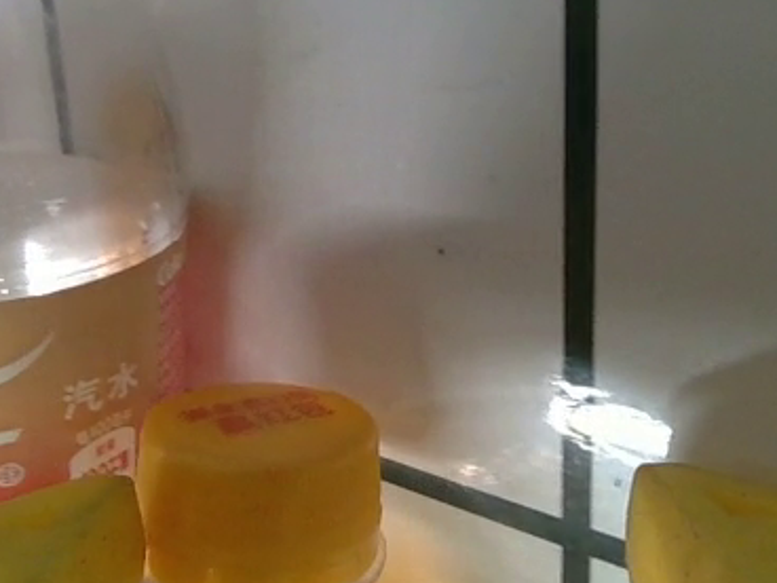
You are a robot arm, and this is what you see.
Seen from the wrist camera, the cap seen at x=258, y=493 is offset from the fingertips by 1.3 centimetres to the left.
